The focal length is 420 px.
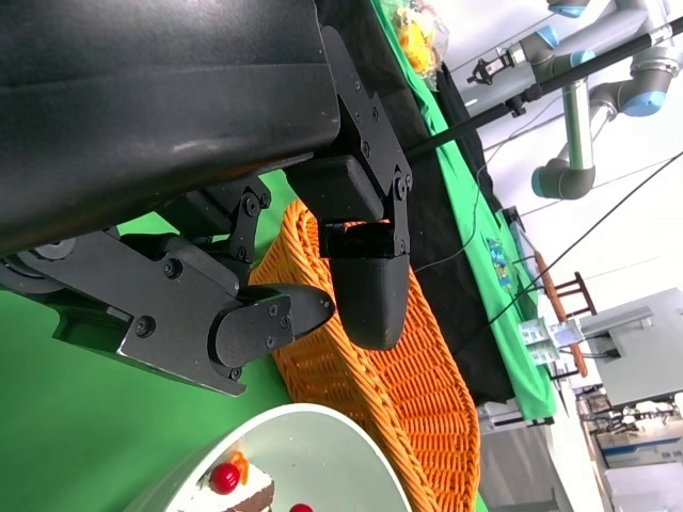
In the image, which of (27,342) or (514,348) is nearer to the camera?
(27,342)

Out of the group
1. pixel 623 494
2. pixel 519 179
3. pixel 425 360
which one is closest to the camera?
pixel 425 360

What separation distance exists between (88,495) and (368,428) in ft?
0.553

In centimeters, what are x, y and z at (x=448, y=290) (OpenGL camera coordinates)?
(22.7, -7.6, -95.3)

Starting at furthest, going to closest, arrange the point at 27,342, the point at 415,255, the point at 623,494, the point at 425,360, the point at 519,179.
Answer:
the point at 623,494
the point at 519,179
the point at 415,255
the point at 425,360
the point at 27,342

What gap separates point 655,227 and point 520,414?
1268mm

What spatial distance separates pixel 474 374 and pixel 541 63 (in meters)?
1.054

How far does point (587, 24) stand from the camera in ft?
5.017

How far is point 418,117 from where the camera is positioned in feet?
2.812

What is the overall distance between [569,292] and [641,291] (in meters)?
1.016

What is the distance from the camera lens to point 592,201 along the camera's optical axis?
1812 mm

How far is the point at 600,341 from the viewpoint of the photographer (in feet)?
4.705

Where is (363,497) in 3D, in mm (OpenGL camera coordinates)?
(9, -152, -261)

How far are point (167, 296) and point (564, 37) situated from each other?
6.153 ft

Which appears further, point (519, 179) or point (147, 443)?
point (519, 179)

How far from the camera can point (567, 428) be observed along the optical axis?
138.4 cm

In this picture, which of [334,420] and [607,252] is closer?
[334,420]

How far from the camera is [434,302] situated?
96.6 centimetres

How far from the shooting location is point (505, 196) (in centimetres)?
189.7

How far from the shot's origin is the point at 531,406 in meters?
1.017

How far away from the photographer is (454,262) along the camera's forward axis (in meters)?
0.932

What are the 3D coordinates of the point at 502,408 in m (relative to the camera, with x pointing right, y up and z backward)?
(0.388, -0.383, -1.053)

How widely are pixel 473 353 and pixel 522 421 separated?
0.786ft
